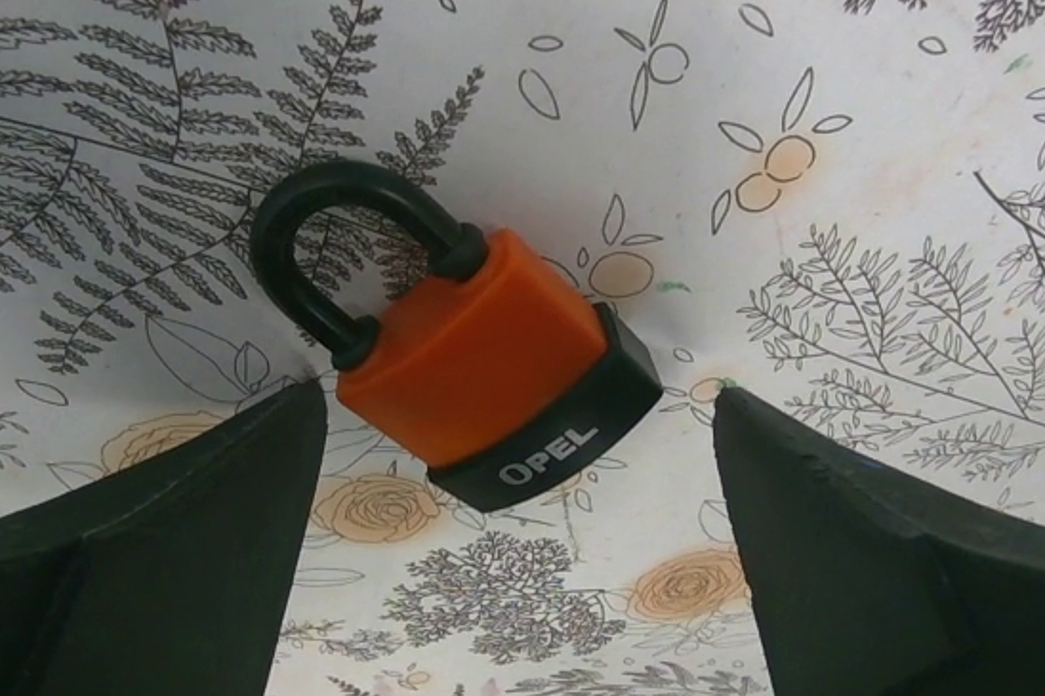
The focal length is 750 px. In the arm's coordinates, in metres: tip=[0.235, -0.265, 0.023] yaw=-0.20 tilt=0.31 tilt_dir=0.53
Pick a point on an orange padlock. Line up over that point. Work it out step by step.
Orange padlock: at (492, 372)
Where the gripper would land: (516, 404)
Error right in the picture ≈ -0.008 m
Error up in the picture ≈ 0.022 m
Picture right, in the arm's axes = (cos(yaw), sin(yaw)) = (cos(-0.20), sin(-0.20)) = (0.980, -0.199)
Picture up, in the arm's axes = (-sin(yaw), cos(yaw)) = (0.199, 0.980)
Move = error right × picture right + error up × picture up = -0.008 × (0.980, -0.199) + 0.022 × (0.199, 0.980) = (-0.003, 0.023) m
New position = tip + move = (0.235, -0.265) + (-0.003, 0.023) = (0.232, -0.242) m
Length of the move = √((-0.003)² + 0.023²) = 0.023 m
Already lined up (within 0.02 m)? 0.023 ≥ 0.02, so no
